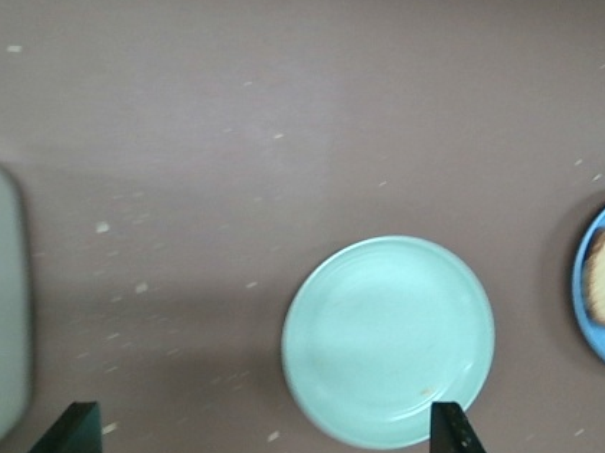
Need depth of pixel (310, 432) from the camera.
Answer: 0.541 meters
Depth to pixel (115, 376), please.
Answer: 0.516 meters
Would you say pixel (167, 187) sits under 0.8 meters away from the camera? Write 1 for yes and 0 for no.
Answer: 1
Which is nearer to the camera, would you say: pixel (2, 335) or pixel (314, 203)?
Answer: Pixel (2, 335)
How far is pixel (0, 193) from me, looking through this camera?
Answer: 0.444 meters
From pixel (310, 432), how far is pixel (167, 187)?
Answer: 0.269 meters
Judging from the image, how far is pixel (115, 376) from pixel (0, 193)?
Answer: 0.193 meters
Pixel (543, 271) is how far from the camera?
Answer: 0.559 meters
